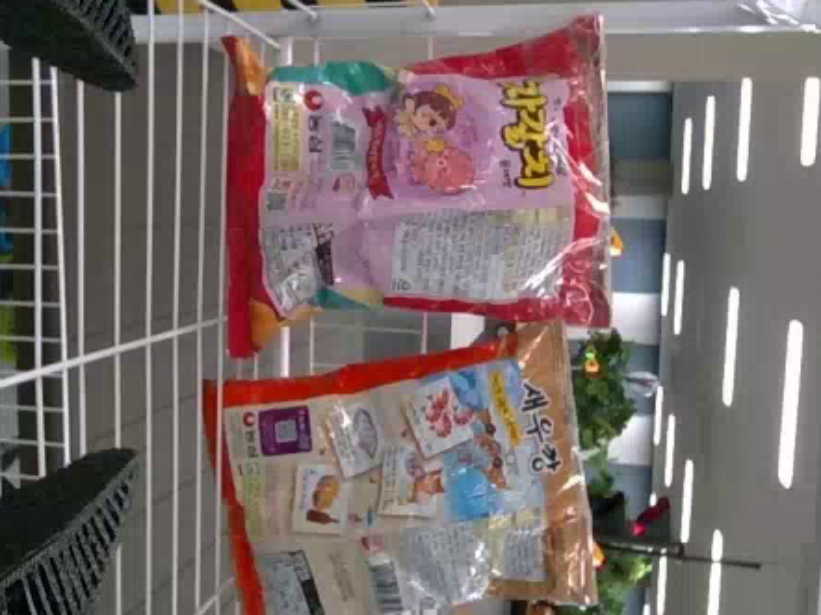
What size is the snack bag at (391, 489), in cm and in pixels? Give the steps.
Physical size ≈ 20.4 cm
Edge pixels: (229, 514), (580, 461)
Size in the image = sqrt((580 - 229)^2 + (514 - 461)^2) = 355 px
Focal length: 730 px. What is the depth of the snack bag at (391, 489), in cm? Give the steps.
Distance = focal length * physical size / size in the image = 730 * 20.4 / 355 = 41.9 cm
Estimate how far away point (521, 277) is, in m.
0.41
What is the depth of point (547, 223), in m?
0.40
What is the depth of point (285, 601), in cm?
42.0
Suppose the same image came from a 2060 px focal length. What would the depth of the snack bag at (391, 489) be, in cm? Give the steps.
Distance = focal length * physical size / size in the image = 2060 * 20.4 / 355 = 118.4 cm
